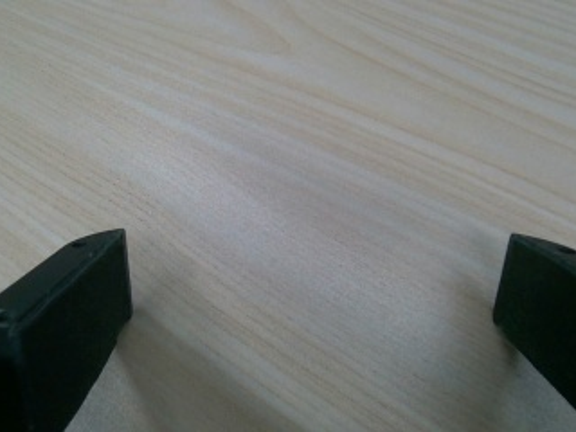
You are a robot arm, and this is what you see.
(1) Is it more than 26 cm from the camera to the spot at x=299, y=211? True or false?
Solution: false
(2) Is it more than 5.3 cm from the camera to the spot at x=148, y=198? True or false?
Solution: true
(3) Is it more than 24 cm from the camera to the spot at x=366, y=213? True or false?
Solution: false
